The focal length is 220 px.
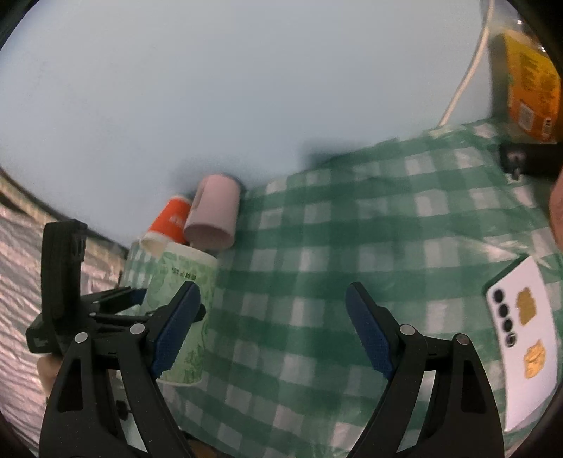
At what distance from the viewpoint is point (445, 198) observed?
17.7cm

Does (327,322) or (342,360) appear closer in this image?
(342,360)

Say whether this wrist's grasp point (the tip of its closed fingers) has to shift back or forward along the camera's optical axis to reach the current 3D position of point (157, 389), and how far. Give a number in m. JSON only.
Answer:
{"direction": "back", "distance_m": 0.084}

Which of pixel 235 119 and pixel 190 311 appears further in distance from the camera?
pixel 235 119

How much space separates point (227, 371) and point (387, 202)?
27.7 centimetres

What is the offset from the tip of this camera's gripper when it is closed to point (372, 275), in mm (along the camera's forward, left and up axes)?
(63, -95, -8)

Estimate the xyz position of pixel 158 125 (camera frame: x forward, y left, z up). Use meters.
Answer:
(0.253, 0.164, 0.149)

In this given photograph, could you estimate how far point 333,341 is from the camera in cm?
18.2

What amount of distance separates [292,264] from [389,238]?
0.373 feet

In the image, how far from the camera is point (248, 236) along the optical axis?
31.3cm

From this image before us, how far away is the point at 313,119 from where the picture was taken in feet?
0.799

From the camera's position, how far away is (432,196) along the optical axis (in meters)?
0.188

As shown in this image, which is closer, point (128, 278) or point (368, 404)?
point (368, 404)

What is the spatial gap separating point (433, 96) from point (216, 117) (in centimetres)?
28.3

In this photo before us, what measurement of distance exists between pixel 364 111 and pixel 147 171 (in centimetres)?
36.1

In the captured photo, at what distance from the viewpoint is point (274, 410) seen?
0.558 ft

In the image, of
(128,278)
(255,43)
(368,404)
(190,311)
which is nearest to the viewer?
(190,311)

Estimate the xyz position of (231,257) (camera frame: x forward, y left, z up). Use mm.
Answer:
(312, 62, -41)

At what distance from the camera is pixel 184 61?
0.176 m

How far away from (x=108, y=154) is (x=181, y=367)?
0.368m

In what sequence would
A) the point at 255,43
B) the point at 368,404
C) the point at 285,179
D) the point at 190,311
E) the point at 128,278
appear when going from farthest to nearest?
the point at 128,278
the point at 285,179
the point at 255,43
the point at 368,404
the point at 190,311

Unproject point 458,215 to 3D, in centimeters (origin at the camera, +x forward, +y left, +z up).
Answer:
(16.2, -18.8, 1.4)

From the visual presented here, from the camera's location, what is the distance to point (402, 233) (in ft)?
0.635

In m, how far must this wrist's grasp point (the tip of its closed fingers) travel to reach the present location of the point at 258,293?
0.135

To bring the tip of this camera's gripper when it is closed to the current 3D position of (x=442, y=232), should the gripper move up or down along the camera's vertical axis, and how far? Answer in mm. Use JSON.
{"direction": "up", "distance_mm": 34}

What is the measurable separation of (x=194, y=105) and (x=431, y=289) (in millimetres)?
332

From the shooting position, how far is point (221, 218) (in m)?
0.284
